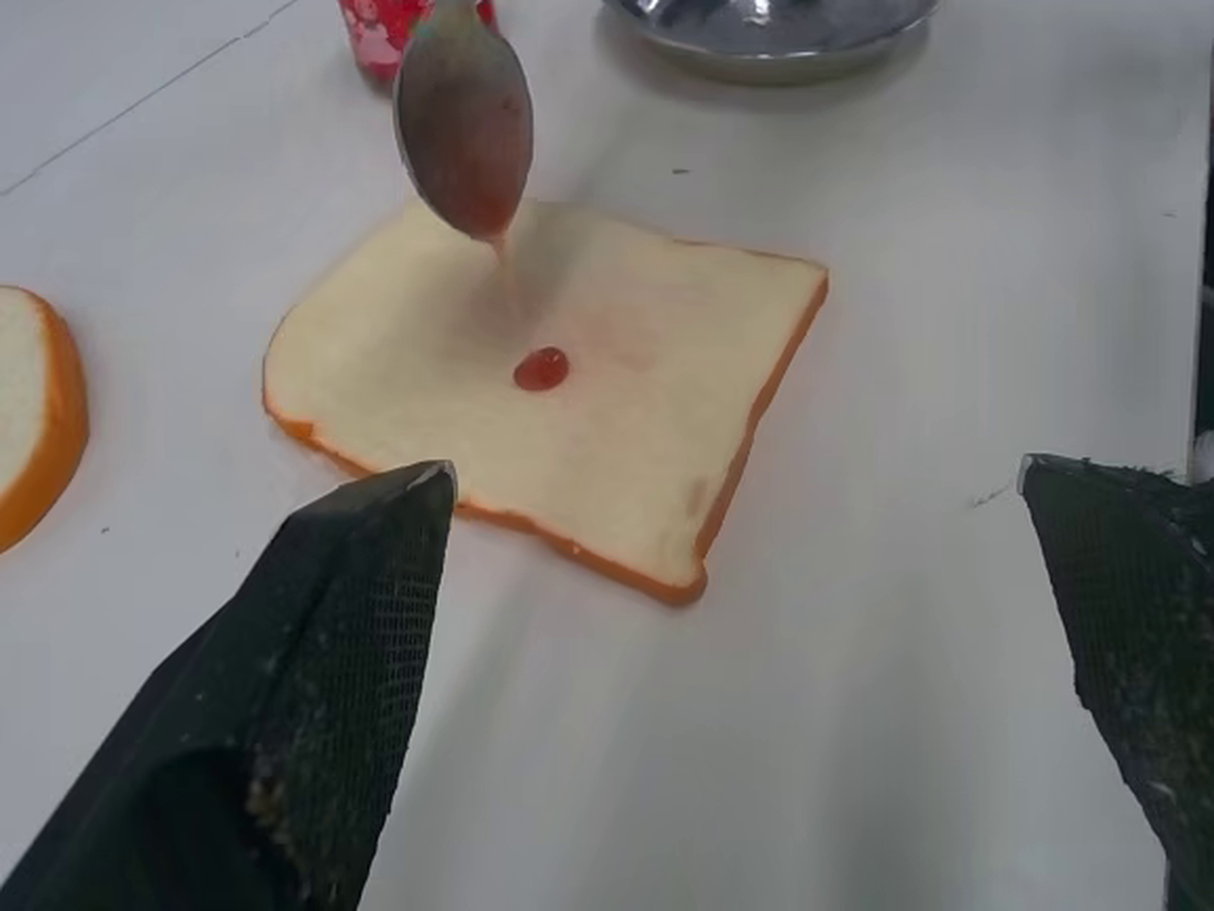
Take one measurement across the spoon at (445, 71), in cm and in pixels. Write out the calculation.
Real size ≈ 2.7 cm
Opposite edges: (398, 71), (524, 71)
Size in the image = 524 - 398 = 126 px
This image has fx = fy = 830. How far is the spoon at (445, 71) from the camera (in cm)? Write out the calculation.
Distance = focal length · real size / size in the image = 830 · 2.7 / 126 = 17.8 cm
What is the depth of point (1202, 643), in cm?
6.8
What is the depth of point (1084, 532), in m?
0.09
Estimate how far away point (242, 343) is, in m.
0.25
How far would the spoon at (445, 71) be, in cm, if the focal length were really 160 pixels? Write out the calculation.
Distance = focal length · real size / size in the image = 160 · 2.7 / 126 = 3.4 cm
